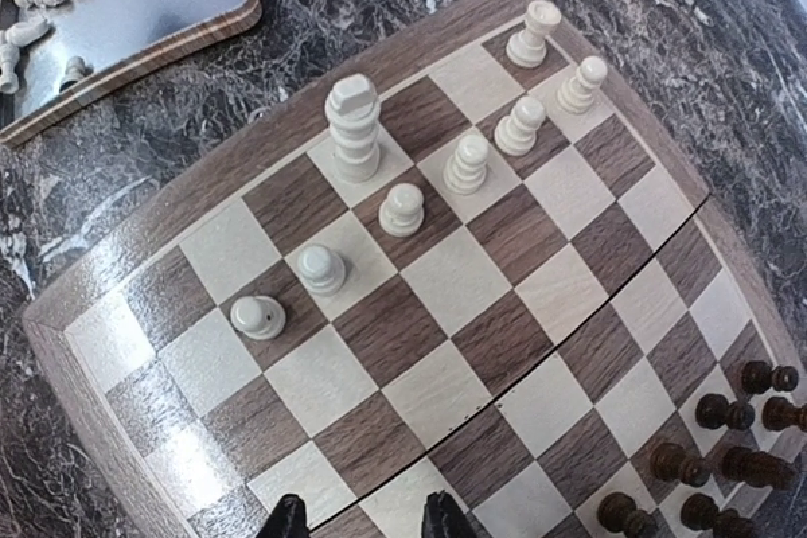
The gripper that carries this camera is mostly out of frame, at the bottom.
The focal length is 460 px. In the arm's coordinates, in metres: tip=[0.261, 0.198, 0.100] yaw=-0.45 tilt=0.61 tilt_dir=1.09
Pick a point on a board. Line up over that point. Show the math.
Board: pixel (503, 357)
Going straight down, the gripper lands at: (364, 455)
Gap right in the picture ~ 0.051 m
Gap up in the picture ~ 0.035 m
Picture right, in the arm's axes = (cos(yaw), sin(yaw)) = (cos(-0.45), sin(-0.45)) = (0.900, -0.435)
Picture up, in the arm's axes = (-sin(yaw), cos(yaw)) = (0.435, 0.900)
Move = gap right * picture right + gap up * picture up = 0.051 * (0.900, -0.435) + 0.035 * (0.435, 0.900) = (0.061, 0.009) m
Goal = tip + move = (0.261, 0.198) + (0.061, 0.009) = (0.322, 0.207) m
Length of the move = sqrt(0.061**2 + 0.009**2) = 0.062 m
Lined up already (within 0.02 m)? 0.062 >= 0.02, so no
